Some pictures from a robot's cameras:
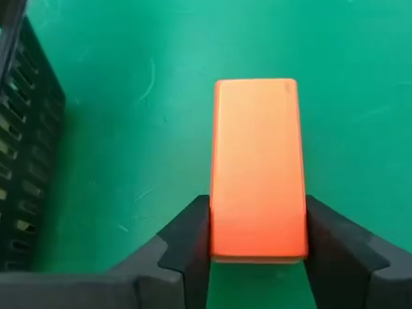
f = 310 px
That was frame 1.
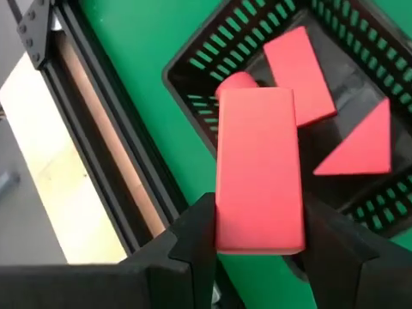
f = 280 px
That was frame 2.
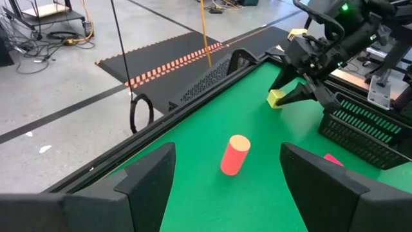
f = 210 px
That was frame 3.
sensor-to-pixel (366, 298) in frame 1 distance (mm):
58
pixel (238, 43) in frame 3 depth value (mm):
2791
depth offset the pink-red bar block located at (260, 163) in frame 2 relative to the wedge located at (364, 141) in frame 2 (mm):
-39
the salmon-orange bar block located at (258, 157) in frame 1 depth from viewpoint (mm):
98
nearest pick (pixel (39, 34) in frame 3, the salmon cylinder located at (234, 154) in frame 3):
salmon cylinder located at (234, 154) in frame 3
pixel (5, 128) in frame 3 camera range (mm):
1299
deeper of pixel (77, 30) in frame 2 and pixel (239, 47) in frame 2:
pixel (77, 30) in frame 2
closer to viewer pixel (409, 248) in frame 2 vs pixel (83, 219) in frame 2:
pixel (409, 248) in frame 2
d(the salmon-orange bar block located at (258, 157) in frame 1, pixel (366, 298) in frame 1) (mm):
51
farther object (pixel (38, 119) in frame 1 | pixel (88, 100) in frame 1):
pixel (88, 100) in frame 1
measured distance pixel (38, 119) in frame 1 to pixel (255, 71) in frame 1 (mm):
97
